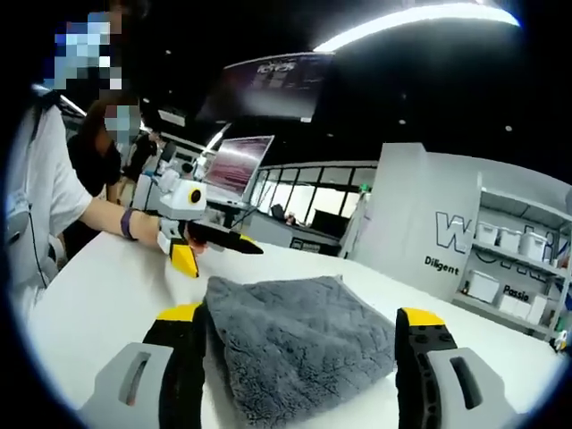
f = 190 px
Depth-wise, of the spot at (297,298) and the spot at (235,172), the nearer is the spot at (297,298).
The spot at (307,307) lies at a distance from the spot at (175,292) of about 7.1 in.
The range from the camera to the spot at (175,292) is 8.2 in.
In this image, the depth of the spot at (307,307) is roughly 7.9 in.
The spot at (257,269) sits 17.3 in from the camera.
